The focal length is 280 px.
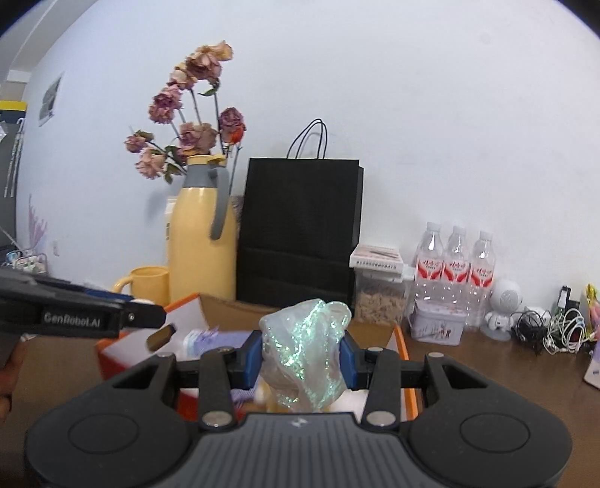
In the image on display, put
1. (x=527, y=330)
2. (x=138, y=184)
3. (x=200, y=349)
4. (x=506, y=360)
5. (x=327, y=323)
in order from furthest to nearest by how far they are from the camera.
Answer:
(x=138, y=184)
(x=527, y=330)
(x=506, y=360)
(x=200, y=349)
(x=327, y=323)

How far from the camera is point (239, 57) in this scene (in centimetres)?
63.2

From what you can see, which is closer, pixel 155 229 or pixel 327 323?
pixel 327 323

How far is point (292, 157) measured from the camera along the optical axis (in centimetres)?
64.5

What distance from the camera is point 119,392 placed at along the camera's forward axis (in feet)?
0.190

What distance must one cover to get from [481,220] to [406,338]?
32.3cm

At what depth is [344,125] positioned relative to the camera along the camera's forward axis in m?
0.593

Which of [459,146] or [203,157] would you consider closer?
[203,157]

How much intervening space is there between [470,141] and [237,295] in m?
0.656

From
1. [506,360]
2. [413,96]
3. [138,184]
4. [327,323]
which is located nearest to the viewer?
[327,323]

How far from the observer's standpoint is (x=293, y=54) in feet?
1.928

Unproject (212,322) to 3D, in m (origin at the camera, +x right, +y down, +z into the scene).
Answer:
(-0.149, 0.087, 0.453)

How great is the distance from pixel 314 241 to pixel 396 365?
480 millimetres

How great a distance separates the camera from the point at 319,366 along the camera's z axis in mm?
122

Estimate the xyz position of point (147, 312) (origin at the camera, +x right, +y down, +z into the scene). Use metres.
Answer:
(-0.095, 0.026, 0.154)

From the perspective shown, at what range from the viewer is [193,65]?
1.177 ft

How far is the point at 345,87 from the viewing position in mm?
570

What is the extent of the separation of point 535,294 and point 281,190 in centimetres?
66.6

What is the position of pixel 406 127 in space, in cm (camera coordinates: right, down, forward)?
(24.3, -33.0, 54.8)

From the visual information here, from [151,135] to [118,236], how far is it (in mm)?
492

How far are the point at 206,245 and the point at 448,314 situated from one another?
1.530 feet

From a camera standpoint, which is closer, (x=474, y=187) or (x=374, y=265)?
(x=374, y=265)

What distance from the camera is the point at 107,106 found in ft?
2.746
